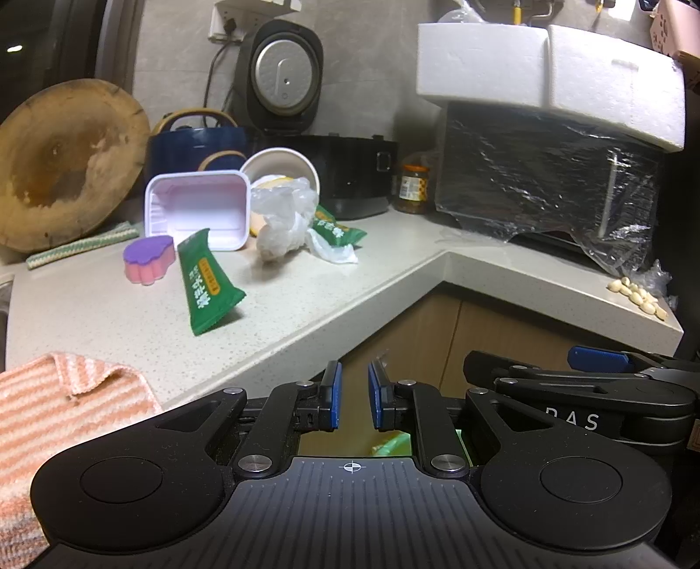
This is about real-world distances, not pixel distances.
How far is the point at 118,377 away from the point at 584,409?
26.4 cm

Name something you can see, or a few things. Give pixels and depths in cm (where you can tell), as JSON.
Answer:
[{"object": "glossy green foil-like wrapper", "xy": [206, 280], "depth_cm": 29.9}, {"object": "crinkled clear plastic bag", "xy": [285, 215]}, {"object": "smooth white plastic tray", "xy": [197, 210], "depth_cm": 47.6}, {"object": "fluffy striped cloth", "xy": [57, 403]}]

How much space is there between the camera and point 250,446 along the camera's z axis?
65 mm

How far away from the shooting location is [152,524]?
0.037m

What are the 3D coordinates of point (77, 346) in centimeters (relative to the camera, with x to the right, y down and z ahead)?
(-24.3, 5.1, 21.5)

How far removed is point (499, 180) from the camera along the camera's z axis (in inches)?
22.01

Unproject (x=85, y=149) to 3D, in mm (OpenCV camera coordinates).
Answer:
(-502, -266, 426)

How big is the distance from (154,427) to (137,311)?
0.272m

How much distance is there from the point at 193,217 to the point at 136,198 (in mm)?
292

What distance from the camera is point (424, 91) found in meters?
0.560

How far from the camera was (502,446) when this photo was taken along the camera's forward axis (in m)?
0.062

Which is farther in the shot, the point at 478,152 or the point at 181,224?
the point at 478,152

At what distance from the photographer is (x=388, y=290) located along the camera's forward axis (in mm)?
373

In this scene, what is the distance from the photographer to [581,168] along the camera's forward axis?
447mm

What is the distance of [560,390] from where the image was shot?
0.342 ft

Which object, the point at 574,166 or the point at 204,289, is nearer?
the point at 204,289

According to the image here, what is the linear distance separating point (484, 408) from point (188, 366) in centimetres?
21.1

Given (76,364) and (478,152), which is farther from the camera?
(478,152)
